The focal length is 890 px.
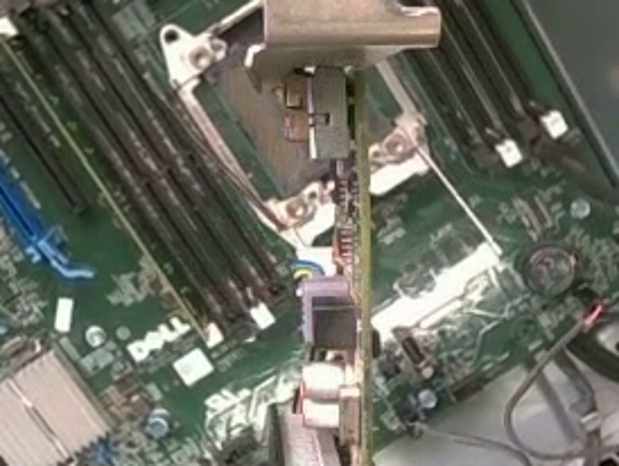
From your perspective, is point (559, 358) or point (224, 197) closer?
point (224, 197)

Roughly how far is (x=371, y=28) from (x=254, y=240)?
0.754 ft

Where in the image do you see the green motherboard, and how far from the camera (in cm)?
[116,141], 34.4 cm

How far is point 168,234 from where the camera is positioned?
1.156ft

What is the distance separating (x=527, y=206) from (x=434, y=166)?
52 mm

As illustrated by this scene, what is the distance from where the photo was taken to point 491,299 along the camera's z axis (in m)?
0.373

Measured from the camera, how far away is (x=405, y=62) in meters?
0.351

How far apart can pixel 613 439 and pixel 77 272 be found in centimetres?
24.6

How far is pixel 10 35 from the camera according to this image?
12.55 inches

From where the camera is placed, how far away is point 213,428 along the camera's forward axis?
0.371 meters

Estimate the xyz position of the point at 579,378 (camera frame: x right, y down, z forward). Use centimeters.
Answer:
(12.0, 6.5, 39.9)

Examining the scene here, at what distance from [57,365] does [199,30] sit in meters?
0.144

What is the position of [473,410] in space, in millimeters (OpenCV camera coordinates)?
(70, 76, 382)

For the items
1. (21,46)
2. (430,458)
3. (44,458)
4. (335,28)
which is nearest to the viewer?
(335,28)

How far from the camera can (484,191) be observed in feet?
1.192

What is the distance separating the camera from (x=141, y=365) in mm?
363

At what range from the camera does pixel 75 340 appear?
359 mm
